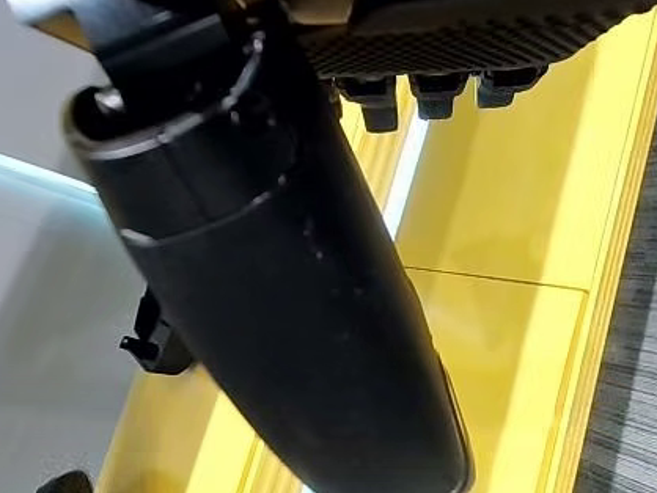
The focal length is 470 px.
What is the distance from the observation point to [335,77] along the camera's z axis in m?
0.079

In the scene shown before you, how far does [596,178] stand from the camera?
0.533 meters

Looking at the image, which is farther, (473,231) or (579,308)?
(473,231)

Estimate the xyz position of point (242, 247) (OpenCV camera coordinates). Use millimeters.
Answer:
(-10, 0, 60)

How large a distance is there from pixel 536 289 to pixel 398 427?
0.534 meters

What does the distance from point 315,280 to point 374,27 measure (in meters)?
0.032

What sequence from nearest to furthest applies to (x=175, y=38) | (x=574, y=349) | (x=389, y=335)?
(x=175, y=38), (x=389, y=335), (x=574, y=349)

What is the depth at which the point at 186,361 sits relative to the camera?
61.9 centimetres

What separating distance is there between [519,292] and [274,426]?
55.7cm

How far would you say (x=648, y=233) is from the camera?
0.713 metres

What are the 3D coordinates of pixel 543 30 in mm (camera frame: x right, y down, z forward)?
(30, -30, 63)

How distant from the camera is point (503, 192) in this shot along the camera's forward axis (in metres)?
0.646

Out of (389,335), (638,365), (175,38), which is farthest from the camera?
(638,365)

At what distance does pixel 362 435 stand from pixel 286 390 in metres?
0.017

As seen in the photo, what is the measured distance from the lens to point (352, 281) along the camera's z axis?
65 mm

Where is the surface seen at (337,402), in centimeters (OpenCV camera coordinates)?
(0.1, 2.4, 7.5)

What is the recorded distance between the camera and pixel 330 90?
98mm

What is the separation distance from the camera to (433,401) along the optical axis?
82 millimetres

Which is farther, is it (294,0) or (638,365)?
(638,365)

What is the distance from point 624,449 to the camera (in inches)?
25.53

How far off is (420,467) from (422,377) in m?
0.021

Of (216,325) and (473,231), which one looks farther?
(473,231)

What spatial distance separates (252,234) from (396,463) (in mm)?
53
